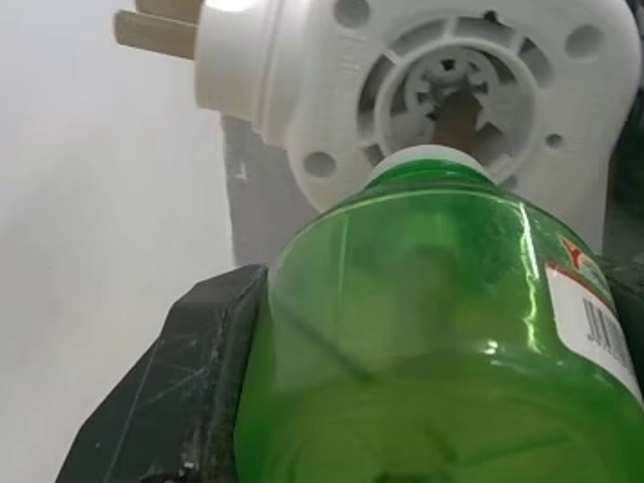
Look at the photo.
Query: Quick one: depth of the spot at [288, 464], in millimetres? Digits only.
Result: 73
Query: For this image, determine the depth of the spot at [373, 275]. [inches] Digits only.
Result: 2.9
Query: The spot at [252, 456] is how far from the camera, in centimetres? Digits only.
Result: 7.3
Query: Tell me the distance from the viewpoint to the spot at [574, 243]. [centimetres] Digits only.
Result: 8.1
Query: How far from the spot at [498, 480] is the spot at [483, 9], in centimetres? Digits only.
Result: 7.5
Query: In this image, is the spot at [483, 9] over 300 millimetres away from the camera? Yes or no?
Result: No
